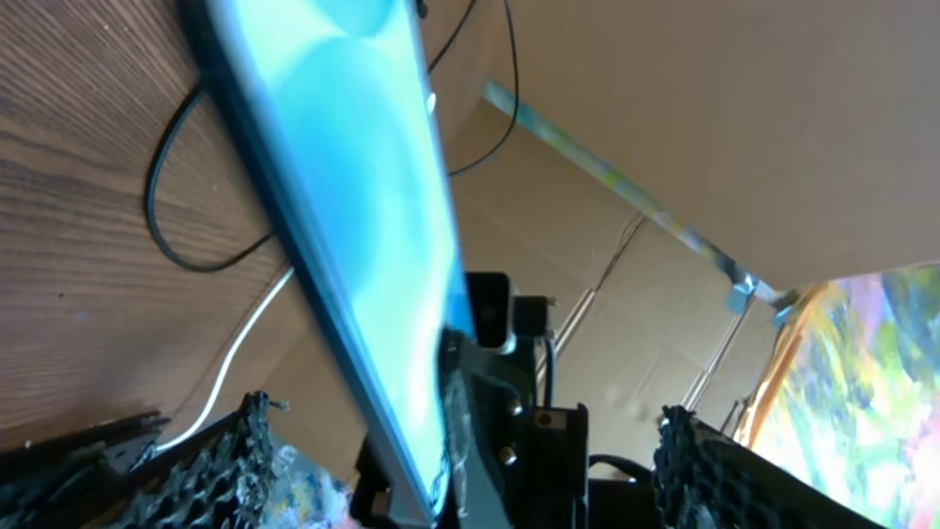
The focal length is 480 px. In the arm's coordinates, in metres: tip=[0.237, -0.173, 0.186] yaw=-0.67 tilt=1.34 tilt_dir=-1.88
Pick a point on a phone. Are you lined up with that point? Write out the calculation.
Phone: at (312, 63)
Going straight down, the gripper lands at: (359, 360)
Gap right in the image ≈ 0.041 m, after correcting for the viewing angle (in raw pixels, the point is left of the landing spot)
Gap up in the image ≈ 0.018 m
Image right, in the arm's axes = (cos(yaw), sin(yaw)) = (cos(-0.67), sin(-0.67)) = (0.784, -0.621)
Image up, in the arm's axes = (-sin(yaw), cos(yaw)) = (0.621, 0.784)
Move = gap right × image right + gap up × image up = 0.041 × (0.784, -0.621) + 0.018 × (0.621, 0.784) = (0.043, -0.011) m
New position = tip + move = (0.237, -0.173) + (0.043, -0.011) = (0.280, -0.184) m
Length of the move = √(0.043² + (-0.011)²) = 0.044 m
Lined up (within 0.02 m)? 0.044 ≥ 0.02, so no
